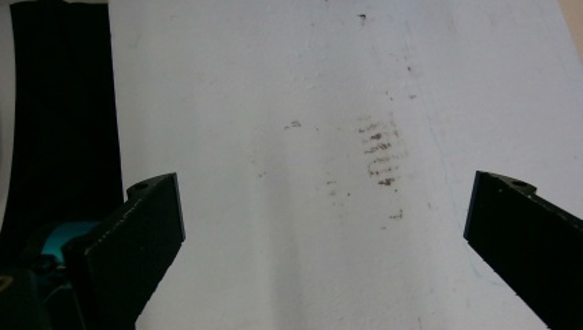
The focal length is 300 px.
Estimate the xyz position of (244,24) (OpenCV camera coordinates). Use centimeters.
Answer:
(-4.8, -14.3, 30.4)

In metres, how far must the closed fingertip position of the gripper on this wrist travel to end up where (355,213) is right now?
0.18

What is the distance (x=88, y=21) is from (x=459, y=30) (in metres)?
0.43

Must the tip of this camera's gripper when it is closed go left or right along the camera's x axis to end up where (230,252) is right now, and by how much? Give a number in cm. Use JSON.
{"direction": "left", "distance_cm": 6.1}

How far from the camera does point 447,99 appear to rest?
0.31 m

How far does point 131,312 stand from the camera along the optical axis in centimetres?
6.9

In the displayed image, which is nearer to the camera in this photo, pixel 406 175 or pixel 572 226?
pixel 572 226

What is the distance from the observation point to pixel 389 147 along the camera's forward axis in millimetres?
293

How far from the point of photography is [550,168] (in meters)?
0.31

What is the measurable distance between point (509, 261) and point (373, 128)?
0.23 meters

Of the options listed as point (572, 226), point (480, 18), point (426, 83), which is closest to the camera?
point (572, 226)

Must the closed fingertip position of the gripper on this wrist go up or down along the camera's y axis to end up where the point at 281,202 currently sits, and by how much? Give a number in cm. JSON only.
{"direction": "down", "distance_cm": 2.8}

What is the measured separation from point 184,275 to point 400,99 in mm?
263

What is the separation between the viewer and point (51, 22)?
338mm

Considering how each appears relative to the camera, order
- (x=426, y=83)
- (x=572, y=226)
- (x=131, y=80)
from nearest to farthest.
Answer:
(x=572, y=226)
(x=131, y=80)
(x=426, y=83)

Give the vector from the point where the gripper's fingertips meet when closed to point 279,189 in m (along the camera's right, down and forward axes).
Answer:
(-0.019, 0.016, 0.162)

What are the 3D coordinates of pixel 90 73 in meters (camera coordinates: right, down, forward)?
(-0.225, -0.102, 0.332)

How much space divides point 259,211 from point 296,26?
192 mm

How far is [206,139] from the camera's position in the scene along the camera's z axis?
0.28 m

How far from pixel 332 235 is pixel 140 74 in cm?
23.4

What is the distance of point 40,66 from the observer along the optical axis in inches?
12.61

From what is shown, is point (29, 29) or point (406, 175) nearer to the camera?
point (406, 175)

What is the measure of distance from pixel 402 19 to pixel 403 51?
39 mm

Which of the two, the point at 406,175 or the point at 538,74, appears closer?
the point at 406,175

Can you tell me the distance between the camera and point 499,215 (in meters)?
0.08

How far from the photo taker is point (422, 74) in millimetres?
314

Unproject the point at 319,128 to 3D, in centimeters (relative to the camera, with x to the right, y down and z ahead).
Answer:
(2.8, -3.5, 29.0)
